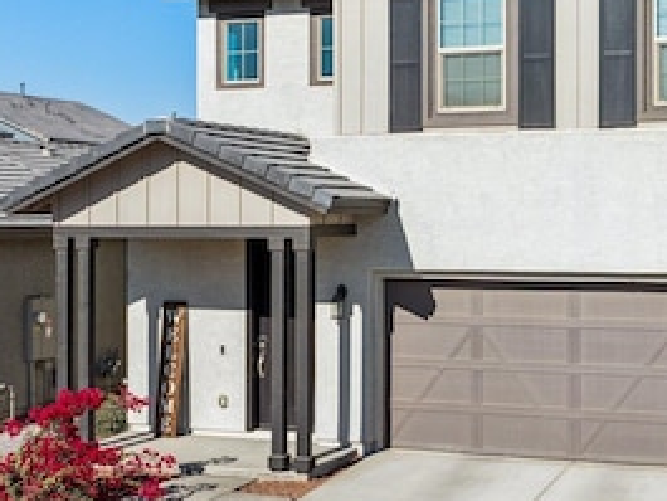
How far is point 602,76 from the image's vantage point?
12.5m

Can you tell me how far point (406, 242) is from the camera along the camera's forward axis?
1361cm

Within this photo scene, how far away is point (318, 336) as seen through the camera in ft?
46.4

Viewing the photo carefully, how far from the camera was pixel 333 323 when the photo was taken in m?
14.0

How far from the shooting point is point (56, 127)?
37960mm

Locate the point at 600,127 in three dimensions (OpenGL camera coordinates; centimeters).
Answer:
(312, 145, -1256)

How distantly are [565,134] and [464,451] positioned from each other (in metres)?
4.09

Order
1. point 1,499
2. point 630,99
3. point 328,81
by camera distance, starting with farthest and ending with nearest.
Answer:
1. point 328,81
2. point 630,99
3. point 1,499

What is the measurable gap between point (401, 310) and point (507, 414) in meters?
1.86

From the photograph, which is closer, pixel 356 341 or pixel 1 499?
pixel 1 499

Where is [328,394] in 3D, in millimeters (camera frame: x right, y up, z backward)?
(-41, -1801, -14028)

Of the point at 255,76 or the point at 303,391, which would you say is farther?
the point at 255,76

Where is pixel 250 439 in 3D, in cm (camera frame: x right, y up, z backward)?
(-105, -245, -1467)

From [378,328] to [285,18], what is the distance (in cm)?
482

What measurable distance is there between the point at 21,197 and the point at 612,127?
709 centimetres

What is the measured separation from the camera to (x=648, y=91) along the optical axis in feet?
40.5

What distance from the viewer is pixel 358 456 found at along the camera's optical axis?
13460 millimetres

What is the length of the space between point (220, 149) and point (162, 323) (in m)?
3.63

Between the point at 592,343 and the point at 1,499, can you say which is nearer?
the point at 1,499

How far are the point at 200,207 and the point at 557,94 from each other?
439 centimetres

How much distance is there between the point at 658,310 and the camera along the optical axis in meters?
12.6

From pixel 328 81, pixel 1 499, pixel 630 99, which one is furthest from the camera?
pixel 328 81

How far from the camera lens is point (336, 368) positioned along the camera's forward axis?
14.0 metres
